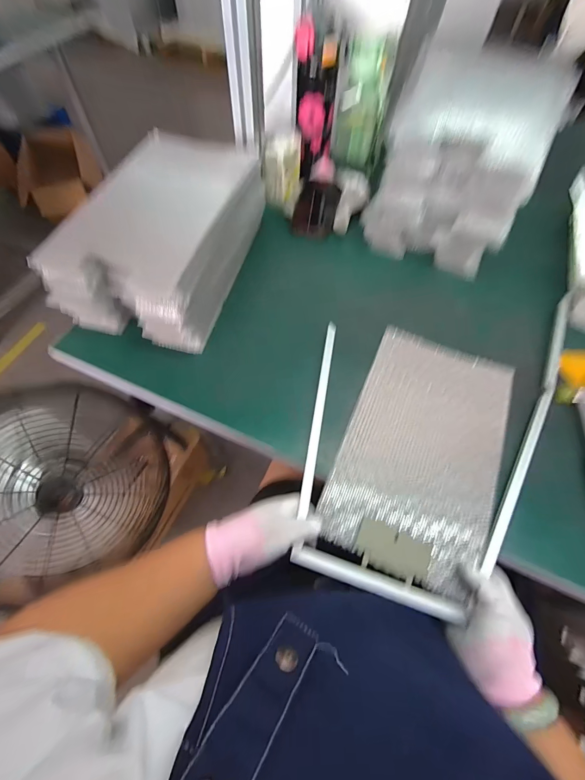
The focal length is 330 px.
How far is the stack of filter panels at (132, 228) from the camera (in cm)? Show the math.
Endpoints: (192, 138), (102, 332)
True size ≈ 36.8 cm
Size in the image = √((192 - 102)² + (332 - 138)²) = 214 px
Depth = focal length × true size / size in the image = 330 × 36.8 / 214 = 56.7 cm
